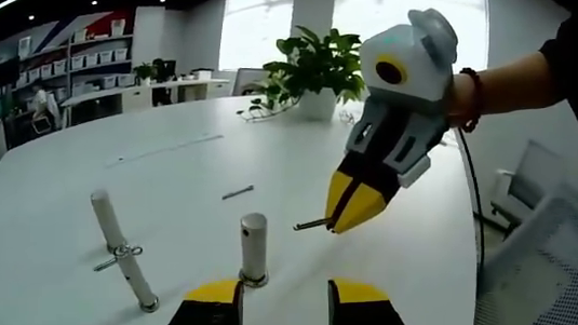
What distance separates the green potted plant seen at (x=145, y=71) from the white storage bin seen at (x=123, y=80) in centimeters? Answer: 189.4
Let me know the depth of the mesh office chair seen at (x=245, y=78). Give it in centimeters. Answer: 203.3
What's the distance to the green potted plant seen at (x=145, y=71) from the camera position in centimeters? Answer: 257.3
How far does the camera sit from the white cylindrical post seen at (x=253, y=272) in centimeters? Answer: 17.6
